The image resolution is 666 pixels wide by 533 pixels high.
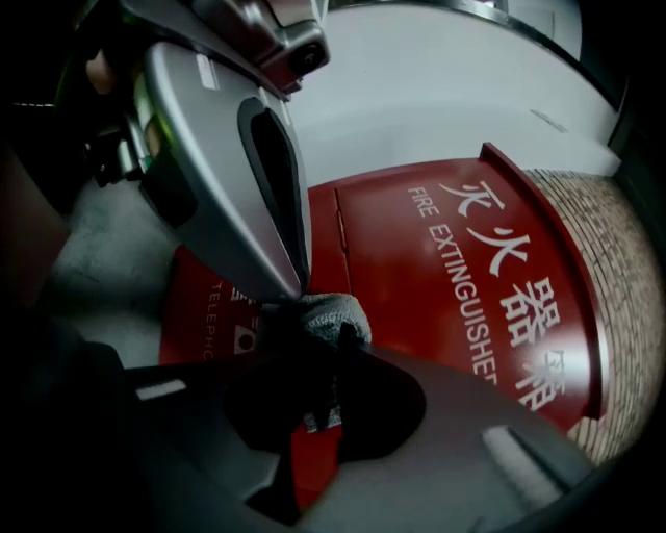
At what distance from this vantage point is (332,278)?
0.130m

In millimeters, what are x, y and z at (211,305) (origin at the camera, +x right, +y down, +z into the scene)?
(-140, 53, 156)

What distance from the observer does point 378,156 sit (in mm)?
352

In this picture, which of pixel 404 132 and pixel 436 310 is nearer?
pixel 436 310

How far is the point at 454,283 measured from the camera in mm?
98

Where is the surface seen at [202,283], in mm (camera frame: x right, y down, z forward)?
(-173, 31, 177)

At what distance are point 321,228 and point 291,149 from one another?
90mm

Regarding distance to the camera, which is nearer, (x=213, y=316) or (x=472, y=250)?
(x=472, y=250)

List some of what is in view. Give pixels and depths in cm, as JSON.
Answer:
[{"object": "small grey cloth", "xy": [324, 313], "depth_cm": 9.6}]

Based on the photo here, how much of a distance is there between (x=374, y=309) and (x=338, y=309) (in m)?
0.029

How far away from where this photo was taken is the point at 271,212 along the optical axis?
51mm

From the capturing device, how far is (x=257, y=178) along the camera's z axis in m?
0.044

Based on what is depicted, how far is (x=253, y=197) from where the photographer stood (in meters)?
0.043

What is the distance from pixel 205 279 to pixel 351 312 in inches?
7.85

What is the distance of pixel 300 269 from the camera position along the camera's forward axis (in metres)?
0.071

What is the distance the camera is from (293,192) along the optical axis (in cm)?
7.4

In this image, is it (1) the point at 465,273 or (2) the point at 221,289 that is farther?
(2) the point at 221,289

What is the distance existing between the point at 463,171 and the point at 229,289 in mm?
305
